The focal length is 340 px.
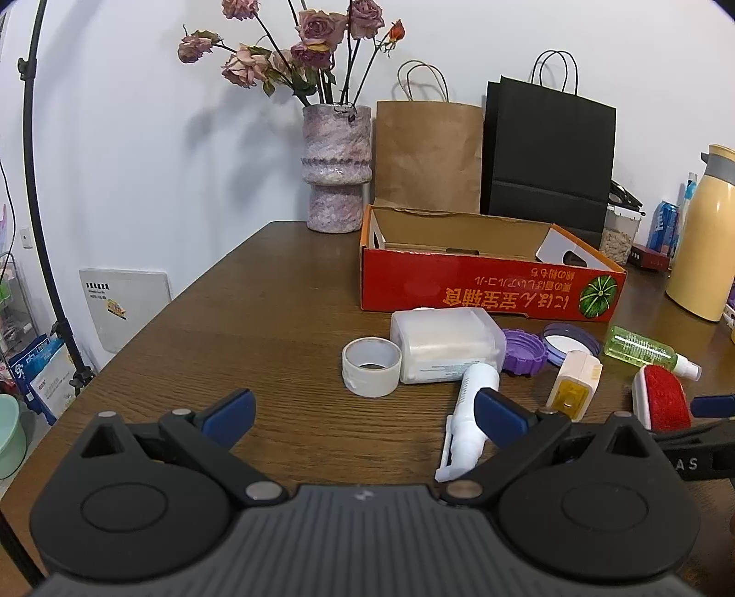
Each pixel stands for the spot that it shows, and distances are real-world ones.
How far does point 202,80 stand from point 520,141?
688 millimetres

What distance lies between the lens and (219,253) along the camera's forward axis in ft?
2.587

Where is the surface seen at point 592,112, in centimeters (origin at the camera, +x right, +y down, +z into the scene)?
(42.2, -35.9, 45.6)

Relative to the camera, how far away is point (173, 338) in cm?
30.3

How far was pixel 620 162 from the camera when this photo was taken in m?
0.576

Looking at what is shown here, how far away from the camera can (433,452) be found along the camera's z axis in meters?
0.203

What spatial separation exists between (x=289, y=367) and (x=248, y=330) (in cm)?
7.5

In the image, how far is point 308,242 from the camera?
0.576 metres

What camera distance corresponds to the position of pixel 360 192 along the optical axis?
0.617 m

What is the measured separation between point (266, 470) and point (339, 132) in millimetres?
520

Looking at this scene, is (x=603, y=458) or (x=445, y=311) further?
(x=445, y=311)

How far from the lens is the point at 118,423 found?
0.074 m

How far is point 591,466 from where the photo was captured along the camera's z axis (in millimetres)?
58

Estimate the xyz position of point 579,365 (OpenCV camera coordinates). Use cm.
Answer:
(16.1, 4.5, 21.8)

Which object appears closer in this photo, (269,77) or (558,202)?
(269,77)

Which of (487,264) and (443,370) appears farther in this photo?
(487,264)

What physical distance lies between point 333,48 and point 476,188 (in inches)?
13.87
